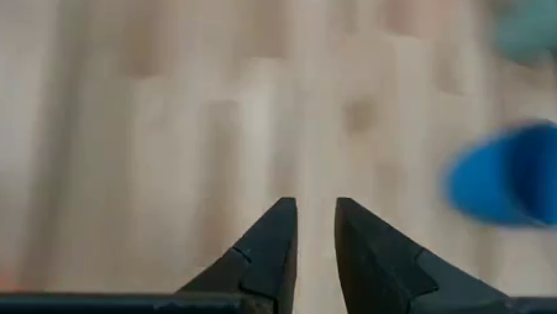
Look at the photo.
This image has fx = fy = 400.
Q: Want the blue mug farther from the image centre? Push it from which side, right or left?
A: Left.
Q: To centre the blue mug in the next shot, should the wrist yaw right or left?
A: Right.
